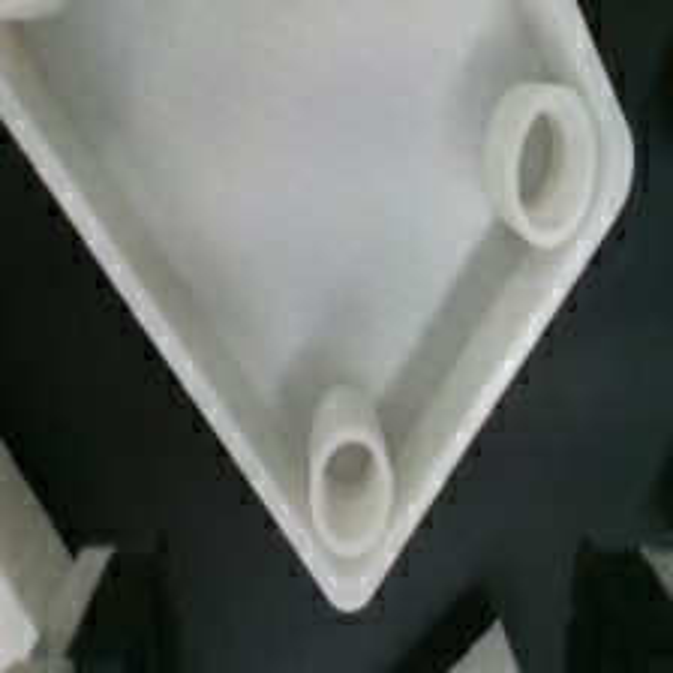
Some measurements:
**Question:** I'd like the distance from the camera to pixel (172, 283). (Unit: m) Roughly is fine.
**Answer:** around 0.19 meters

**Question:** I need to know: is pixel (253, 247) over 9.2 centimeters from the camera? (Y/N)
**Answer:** Y

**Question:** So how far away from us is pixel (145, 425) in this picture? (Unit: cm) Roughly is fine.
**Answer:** around 21 centimeters

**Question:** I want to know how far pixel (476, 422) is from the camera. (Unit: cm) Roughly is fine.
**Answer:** around 19 centimeters

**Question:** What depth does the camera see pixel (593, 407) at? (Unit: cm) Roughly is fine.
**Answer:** around 22 centimeters

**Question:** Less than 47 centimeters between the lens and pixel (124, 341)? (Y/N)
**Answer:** Y

